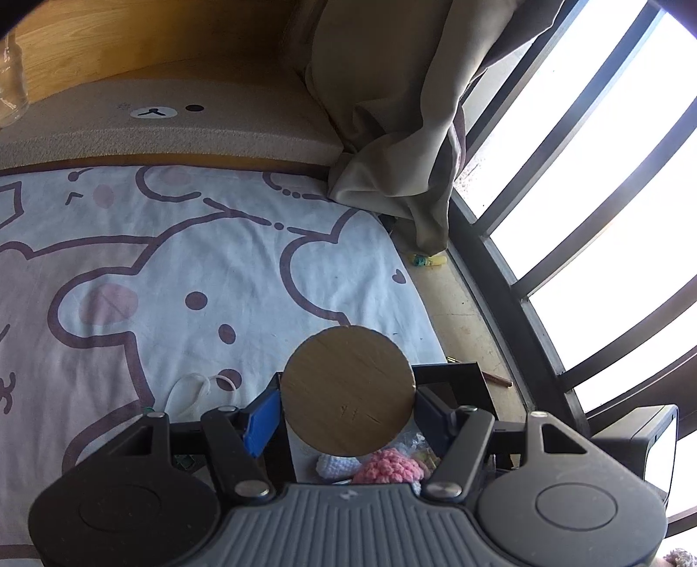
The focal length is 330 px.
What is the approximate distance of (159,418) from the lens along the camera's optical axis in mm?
85

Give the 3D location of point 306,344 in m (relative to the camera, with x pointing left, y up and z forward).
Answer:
(0.020, -0.012, 0.156)

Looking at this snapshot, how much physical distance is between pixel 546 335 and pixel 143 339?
48.8 cm

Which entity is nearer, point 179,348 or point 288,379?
point 288,379

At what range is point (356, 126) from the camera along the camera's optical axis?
482 millimetres

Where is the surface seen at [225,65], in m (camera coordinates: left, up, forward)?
(0.260, 0.538, 0.497)

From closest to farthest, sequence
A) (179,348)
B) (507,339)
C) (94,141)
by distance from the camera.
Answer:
(179,348), (94,141), (507,339)

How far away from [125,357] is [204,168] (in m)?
0.290

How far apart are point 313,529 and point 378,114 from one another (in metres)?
0.551

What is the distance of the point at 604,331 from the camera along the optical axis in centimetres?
33.1

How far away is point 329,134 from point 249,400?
0.396 meters

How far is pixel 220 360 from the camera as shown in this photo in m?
0.255

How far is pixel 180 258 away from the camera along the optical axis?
0.291m

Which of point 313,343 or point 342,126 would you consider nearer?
point 313,343

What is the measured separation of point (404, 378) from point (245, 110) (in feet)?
1.474

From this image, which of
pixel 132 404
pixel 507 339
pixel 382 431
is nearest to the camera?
pixel 382 431

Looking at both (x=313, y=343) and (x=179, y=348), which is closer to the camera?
(x=313, y=343)

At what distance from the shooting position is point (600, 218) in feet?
0.985

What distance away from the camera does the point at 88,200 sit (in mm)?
273

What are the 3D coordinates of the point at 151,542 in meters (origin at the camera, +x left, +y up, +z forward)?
(0.035, -0.040, 0.040)

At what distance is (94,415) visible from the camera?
0.596 ft

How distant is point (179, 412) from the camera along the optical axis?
216mm

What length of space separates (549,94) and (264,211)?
0.467 m
